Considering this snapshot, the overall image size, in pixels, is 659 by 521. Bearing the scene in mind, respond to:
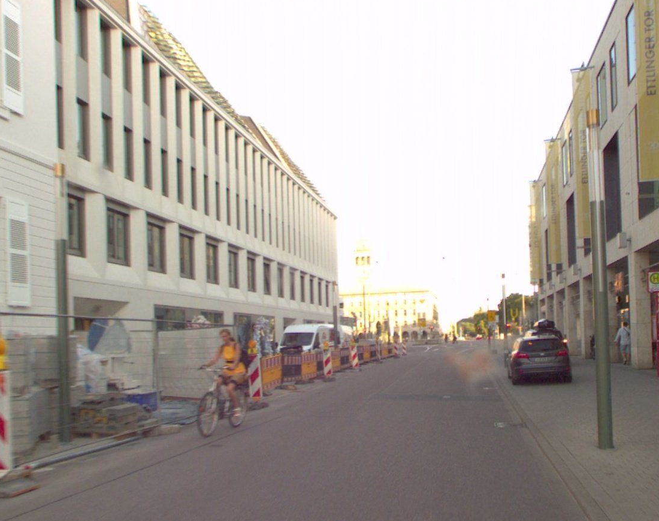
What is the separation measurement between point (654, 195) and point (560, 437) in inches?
452

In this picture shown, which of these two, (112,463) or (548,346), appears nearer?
(112,463)

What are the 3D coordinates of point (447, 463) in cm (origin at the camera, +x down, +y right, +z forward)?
(243, 143, 681)

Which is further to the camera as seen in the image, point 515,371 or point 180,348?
point 515,371

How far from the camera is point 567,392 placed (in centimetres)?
1467

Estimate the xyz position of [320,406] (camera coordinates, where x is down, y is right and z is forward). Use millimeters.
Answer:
(3367, -236, 13268)

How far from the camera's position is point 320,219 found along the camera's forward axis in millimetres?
49315

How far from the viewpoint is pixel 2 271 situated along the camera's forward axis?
48.5 feet

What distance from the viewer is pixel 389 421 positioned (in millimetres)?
10421

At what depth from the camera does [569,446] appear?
760 centimetres

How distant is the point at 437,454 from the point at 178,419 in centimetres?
526

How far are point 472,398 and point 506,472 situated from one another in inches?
314

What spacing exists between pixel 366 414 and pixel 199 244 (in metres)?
17.5

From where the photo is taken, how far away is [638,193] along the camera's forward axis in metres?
21.1

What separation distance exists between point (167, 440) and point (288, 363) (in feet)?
34.2

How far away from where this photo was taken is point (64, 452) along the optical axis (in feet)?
26.1

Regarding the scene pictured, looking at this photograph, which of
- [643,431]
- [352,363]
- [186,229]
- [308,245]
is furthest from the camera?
[308,245]

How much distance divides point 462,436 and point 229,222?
77.6 feet

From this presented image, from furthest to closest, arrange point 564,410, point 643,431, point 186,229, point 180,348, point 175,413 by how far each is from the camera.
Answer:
point 186,229, point 180,348, point 175,413, point 564,410, point 643,431

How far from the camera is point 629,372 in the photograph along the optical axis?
19.5m

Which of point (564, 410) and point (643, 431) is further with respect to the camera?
point (564, 410)

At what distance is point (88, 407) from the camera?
31.0 feet

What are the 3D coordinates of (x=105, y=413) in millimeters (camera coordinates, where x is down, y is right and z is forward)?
(2514, -3743, 9423)
